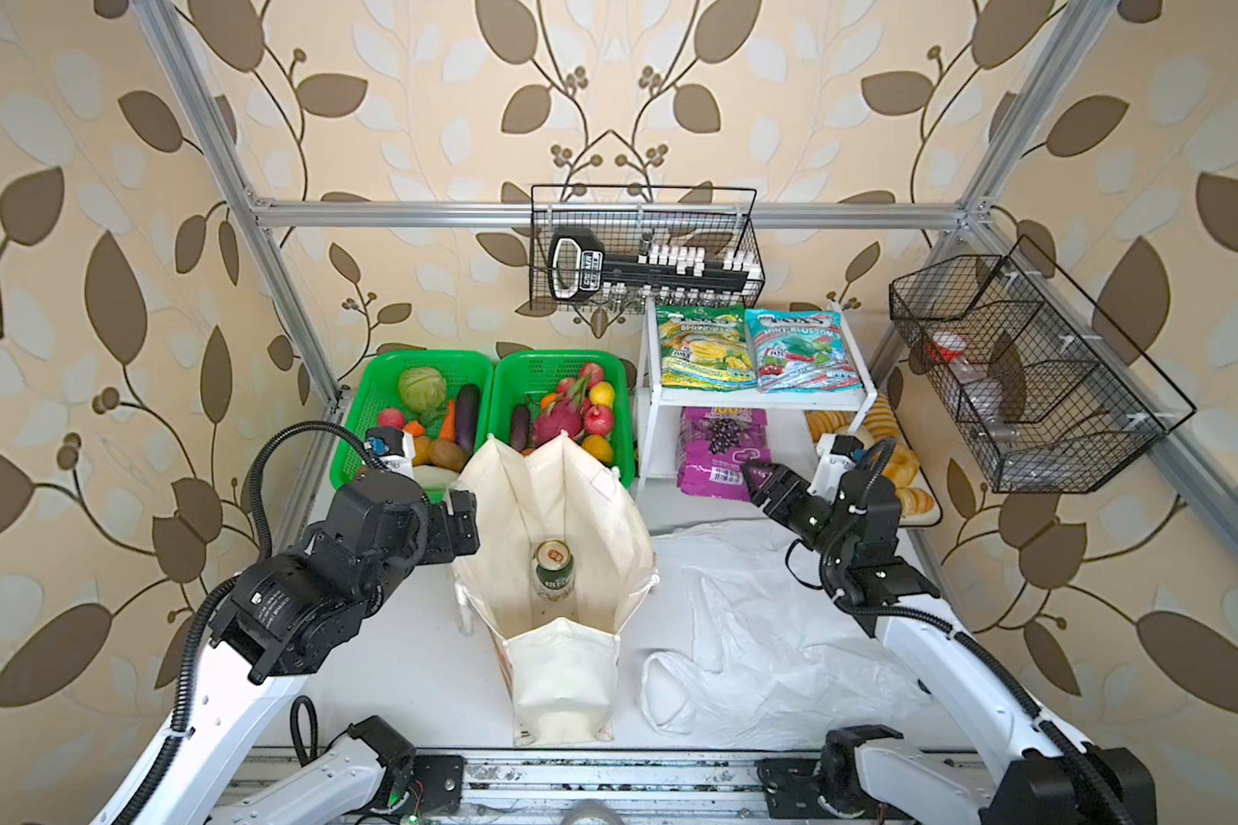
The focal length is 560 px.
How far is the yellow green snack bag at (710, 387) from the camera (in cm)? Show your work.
True size: about 13.0 cm
Endpoints: (662, 387), (757, 387)
Size in pixels = 757 - 662 = 95 px
Depth = focal length * true size / size in pixels = 560 * 13.0 / 95 = 76.6 cm
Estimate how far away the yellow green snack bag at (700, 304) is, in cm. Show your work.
True size: about 13.1 cm
Endpoints: (656, 305), (743, 304)
Size in pixels = sqrt((743 - 656)^2 + (305 - 304)^2) = 87 px
Depth = focal length * true size / size in pixels = 560 * 13.1 / 87 = 84.3 cm
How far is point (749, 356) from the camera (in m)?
0.79
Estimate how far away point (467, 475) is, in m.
0.76
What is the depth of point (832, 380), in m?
0.75
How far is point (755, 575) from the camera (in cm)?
94.2
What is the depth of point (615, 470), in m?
0.75
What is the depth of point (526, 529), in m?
0.96
